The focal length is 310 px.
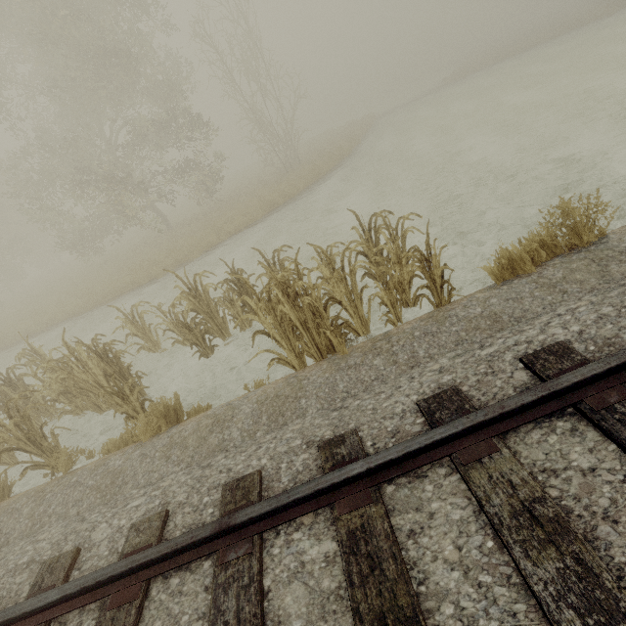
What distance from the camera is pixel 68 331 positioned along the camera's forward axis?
45.1 ft

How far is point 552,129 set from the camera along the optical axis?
1012 centimetres

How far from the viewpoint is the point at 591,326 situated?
2824 mm

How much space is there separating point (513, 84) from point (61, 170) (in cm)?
2780

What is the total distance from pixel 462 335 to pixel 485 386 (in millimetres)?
889

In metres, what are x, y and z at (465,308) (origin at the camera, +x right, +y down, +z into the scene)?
(1.91, -0.06, 3.93)

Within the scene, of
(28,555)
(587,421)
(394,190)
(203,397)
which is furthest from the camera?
(394,190)

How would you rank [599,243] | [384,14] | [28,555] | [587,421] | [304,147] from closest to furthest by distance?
[587,421] < [28,555] < [599,243] < [304,147] < [384,14]

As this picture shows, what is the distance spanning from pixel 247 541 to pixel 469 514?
64.8 inches

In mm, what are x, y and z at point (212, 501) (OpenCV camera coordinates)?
(-940, 1766, 2936)

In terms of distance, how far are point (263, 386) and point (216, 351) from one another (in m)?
3.12

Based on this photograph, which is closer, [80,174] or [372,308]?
[372,308]

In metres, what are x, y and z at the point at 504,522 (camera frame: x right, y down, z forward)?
(1.17, 1.29, 1.92)

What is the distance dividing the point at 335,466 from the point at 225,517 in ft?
3.16

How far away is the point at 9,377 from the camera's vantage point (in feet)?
23.0

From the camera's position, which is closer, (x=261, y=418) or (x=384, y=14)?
(x=261, y=418)

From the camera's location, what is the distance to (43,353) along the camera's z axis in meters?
7.73

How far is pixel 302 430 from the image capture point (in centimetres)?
321

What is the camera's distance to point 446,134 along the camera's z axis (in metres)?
15.5

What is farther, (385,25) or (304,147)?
(385,25)

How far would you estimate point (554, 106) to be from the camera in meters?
12.2

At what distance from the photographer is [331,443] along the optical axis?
286 centimetres
